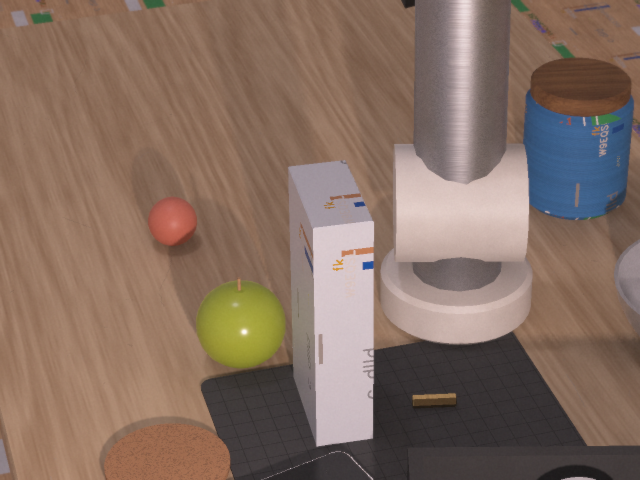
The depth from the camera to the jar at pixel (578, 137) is 4.7 feet.
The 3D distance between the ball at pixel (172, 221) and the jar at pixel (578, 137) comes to 1.1 feet.
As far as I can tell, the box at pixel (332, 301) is 3.9 feet from the camera.
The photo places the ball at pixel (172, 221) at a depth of 4.7 feet.
